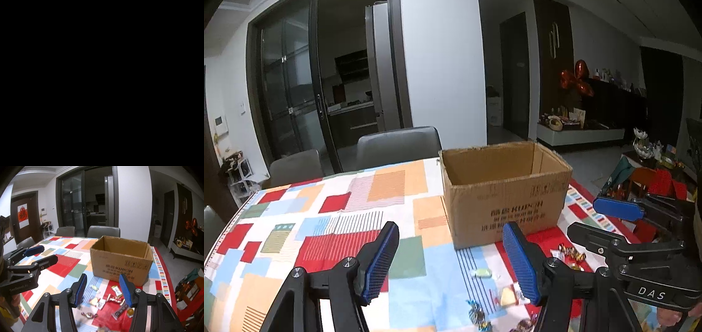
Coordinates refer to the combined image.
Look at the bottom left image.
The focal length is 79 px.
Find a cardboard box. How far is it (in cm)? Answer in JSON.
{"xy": [122, 265], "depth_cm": 26.8}
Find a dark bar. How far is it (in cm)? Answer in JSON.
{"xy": [120, 311], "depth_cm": 20.5}
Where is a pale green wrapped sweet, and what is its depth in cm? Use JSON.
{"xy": [94, 287], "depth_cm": 30.3}
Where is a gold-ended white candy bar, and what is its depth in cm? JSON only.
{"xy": [116, 290], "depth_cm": 28.6}
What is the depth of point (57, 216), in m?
1.661
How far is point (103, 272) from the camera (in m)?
0.327
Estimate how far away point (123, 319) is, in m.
0.190
